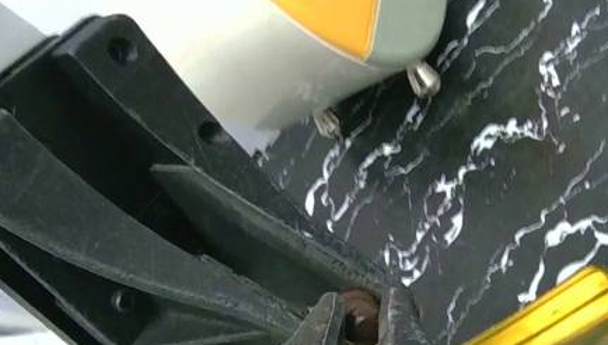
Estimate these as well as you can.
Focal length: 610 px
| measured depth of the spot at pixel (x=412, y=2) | 48.8 centimeters |
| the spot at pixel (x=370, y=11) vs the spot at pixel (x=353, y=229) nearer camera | the spot at pixel (x=370, y=11) |
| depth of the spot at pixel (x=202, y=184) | 17.7 centimeters |
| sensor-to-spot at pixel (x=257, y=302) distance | 16.1 centimeters |
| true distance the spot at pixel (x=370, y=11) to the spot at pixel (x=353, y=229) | 19.3 centimeters |
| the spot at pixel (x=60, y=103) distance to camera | 17.6 centimeters |
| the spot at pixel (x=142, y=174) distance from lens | 18.8 centimeters |
